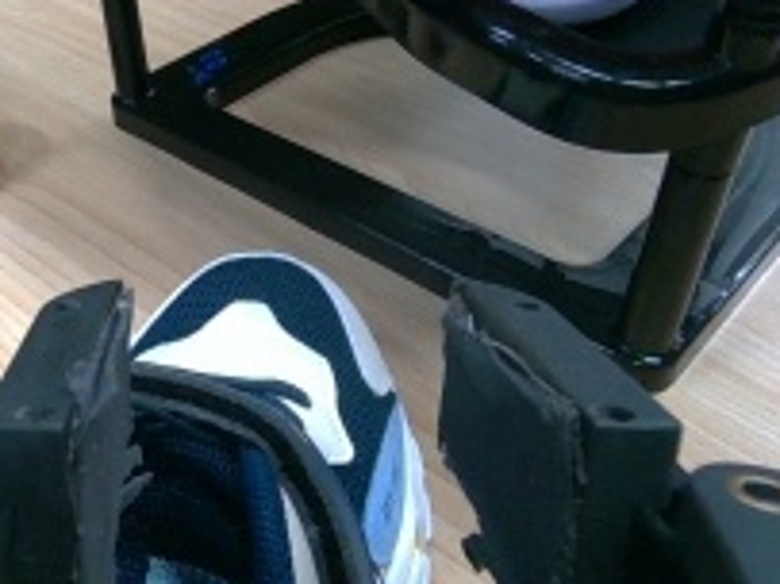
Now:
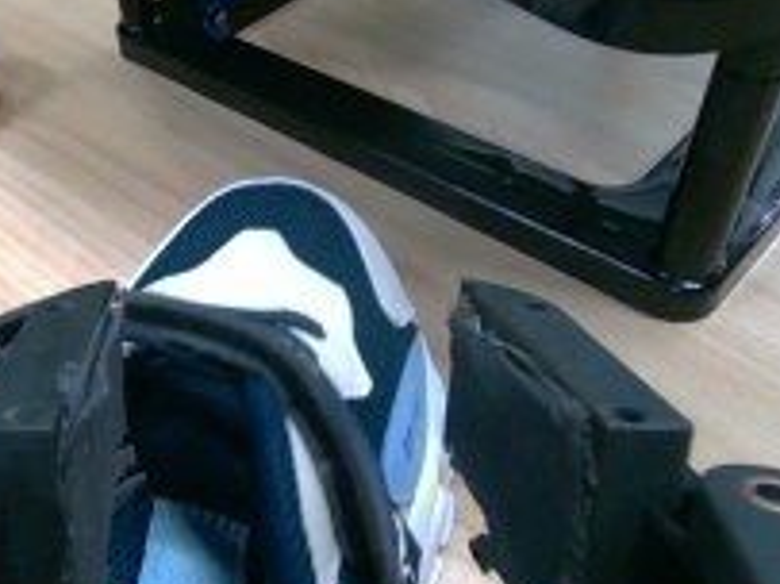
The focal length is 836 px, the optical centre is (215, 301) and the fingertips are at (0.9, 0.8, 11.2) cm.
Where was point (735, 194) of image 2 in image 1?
[689, 277]
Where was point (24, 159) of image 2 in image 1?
[20, 223]
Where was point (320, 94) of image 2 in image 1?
[305, 168]
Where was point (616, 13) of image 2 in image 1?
[578, 113]
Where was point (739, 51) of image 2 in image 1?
[688, 151]
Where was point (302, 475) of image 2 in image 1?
[293, 537]
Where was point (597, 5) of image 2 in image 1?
[560, 104]
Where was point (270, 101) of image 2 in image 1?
[257, 174]
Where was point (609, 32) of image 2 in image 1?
[571, 129]
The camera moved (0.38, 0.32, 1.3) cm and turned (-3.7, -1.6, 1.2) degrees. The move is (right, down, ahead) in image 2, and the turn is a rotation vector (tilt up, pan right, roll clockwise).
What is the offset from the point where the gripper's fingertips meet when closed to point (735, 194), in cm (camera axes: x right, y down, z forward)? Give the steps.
Same point in image 1: (689, 277)
Lens distortion: small
Corrected for the turn = (689, 277) rotated by (3.7, 1.6, -1.2) degrees = (721, 212)
Shift in y = 212 - 194 = 18 px
Pixels from centre = 212 - 301 = -89 px
Depth = (focal length * move down - pixels from centre * move ahead) / shift = (836 * 0.32 - (-89) * 1.3) / 18 = (267.52 - (-115.7)) / 18 = 383.22 / 18 = 21.3 cm
Right of the camera: about 13.4 cm
Down from the camera: about -2.8 cm
From the fingertips = (right, down, depth) - fingertips = (13.4, -2.8, 21.3) - (0.9, 0.8, 11.2) = (12.5, -3.6, 10.1) cm
Between the fingers? no
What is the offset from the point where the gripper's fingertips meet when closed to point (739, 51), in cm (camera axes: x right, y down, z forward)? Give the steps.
Same point in image 1: (688, 151)
Lens distortion: small
Corrected for the turn = (688, 151) rotated by (3.7, 1.6, -1.2) degrees = (723, 81)
Shift in y = 81 - 51 = 30 px
Pixels from centre = 81 - 301 = -220 px
Depth = (focal length * move down - pixels from centre * move ahead) / shift = (836 * 0.32 - (-220) * 1.3) / 30 = (267.52 - (-286)) / 30 = 553.52 / 30 = 18.5 cm
Right of the camera = (x - centre x) * depth / focal length = (739 - 215) * 18.5 / 836 = 11.6 cm
Down from the camera = (y - centre y) * depth / focal length = (51 - 301) * 18.5 / 836 = -5.5 cm
From the fingertips = (right, down, depth) - fingertips = (11.6, -5.5, 18.5) - (0.9, 0.8, 11.2) = (10.7, -6.3, 7.3) cm
Between the fingers? no
